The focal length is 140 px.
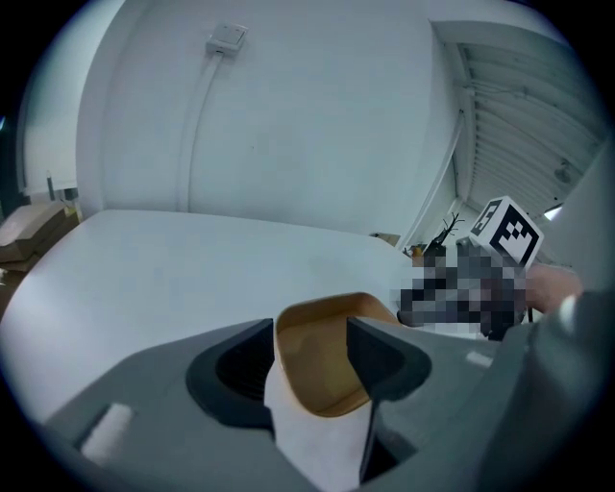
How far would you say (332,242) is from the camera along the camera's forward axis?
18.70 inches

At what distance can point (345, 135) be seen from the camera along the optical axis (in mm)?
461

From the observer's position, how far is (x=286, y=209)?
525 mm

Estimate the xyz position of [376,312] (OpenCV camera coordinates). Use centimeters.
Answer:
(10.1, 9.9, 19.9)

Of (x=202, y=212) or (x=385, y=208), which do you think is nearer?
(x=202, y=212)

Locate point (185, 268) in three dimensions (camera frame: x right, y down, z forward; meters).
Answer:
(-0.201, 0.033, 0.191)

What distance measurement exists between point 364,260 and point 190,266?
17.44 inches

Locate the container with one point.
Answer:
[322, 361]

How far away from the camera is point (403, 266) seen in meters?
0.517

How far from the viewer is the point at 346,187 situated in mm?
610

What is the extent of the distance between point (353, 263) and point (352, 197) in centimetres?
40.2

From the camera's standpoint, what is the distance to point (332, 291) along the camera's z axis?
0.897 ft

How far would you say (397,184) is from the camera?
2.653ft

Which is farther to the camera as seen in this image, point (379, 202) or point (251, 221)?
point (379, 202)

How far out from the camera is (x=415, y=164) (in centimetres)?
81.2

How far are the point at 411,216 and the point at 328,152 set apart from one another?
4.044 ft

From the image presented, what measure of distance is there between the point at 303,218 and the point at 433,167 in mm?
1430

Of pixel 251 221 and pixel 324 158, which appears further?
pixel 324 158
